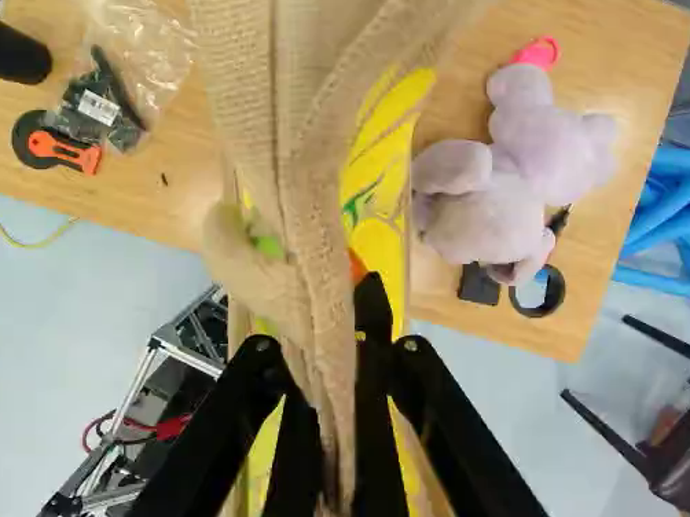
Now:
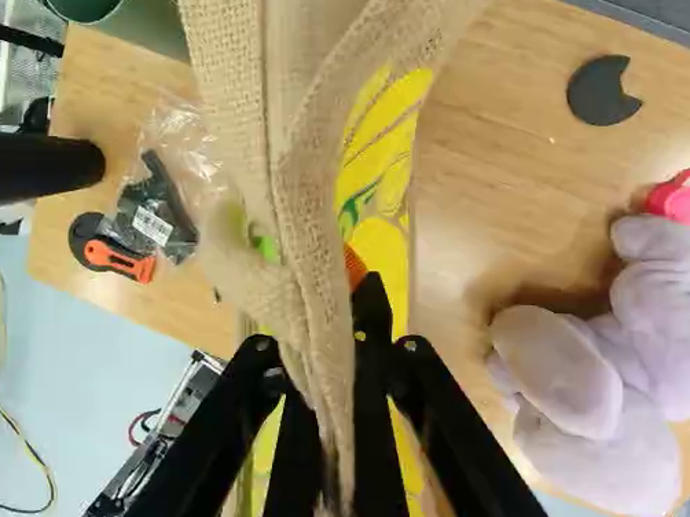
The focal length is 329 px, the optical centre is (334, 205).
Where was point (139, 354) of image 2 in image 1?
[79, 351]
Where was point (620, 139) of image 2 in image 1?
[485, 19]
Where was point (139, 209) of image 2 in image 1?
[86, 92]
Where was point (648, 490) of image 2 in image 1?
[522, 225]
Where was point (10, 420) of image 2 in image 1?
out of view
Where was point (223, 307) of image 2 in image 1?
[169, 191]
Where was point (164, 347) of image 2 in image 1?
[107, 340]
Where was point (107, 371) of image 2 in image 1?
[42, 377]
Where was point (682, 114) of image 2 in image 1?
out of view
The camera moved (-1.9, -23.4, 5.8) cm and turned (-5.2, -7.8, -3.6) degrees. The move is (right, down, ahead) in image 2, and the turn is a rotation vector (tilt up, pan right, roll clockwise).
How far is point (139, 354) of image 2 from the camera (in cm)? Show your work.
In image 1: (79, 351)
Lens distortion: small
Without the rotation = (79, 351) rotated by (5.2, 7.8, 3.6) degrees = (144, 293)
Parallax in y = 293 - 354 = -61 px
Pixels from centre = 293 - 205 = 88 px
Depth = (focal length × move down - pixels from centre × move ahead) / parallax = (329 × (-23.4) - 88 × 5.8) / (-61) = (-7698.6 - 510.4) / (-61) = -8209 / (-61) = 134.6 cm
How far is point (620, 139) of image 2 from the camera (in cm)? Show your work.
In image 1: (485, 19)
Lens distortion: small
Without the rotation = (485, 19) rotated by (5.2, 7.8, 3.6) degrees = (569, -27)
Parallax in y = -27 - 139 = -166 px
Pixels from centre = -27 - 205 = -232 px
Depth = (focal length × move down - pixels from centre × move ahead) / parallax = (329 × (-23.4) - (-232) × 5.8) / (-166) = (-7698.6 - (-1345.6)) / (-166) = -6353 / (-166) = 38.3 cm
